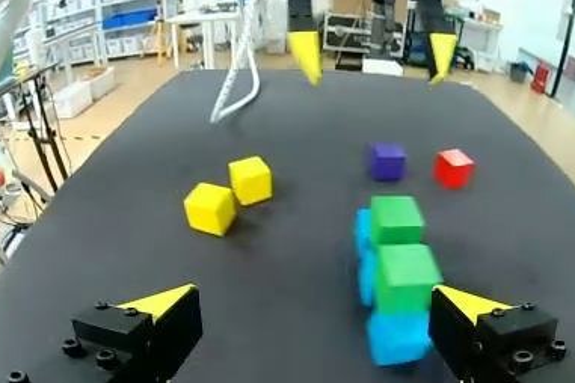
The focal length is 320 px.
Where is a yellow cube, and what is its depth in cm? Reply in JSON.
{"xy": [212, 208], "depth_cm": 24.1}
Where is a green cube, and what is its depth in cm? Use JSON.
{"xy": [409, 273], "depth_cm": 16.4}
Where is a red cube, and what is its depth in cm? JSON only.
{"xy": [453, 168], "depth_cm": 32.3}
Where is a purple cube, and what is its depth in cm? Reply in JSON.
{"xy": [385, 160], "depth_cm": 32.7}
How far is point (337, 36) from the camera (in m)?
3.510
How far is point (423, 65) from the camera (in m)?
3.777
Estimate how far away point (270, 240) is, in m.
0.257
